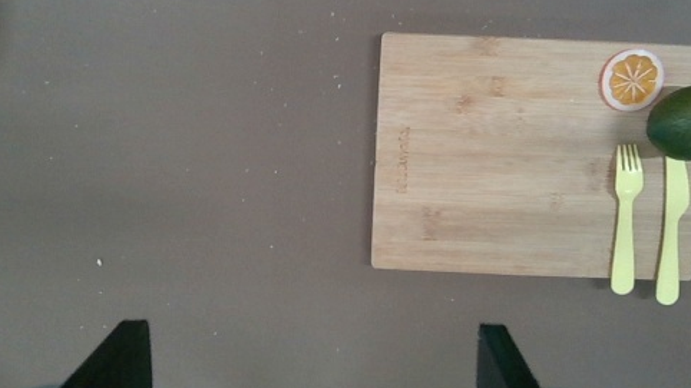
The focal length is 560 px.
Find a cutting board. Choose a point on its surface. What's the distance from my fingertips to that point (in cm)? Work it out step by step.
Where the fingertips would meet: at (319, 337), depth: about 16.4 cm
Cutting board: at (501, 133), depth: about 52.8 cm
Forward = object depth - fingertip depth = 52.8 - 16.4 = 36.4 cm
Right of the fingertips: about 14.8 cm
Down from the fingertips: about -6.1 cm
Distance = sqrt(forward^2 + right^2 + down^2) = sqrt(36.4^2 + 14.8^2 + (-6.1)^2) = 39.8 cm
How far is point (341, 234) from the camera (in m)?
0.575
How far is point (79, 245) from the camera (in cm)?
58.8
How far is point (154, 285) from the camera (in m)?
0.597
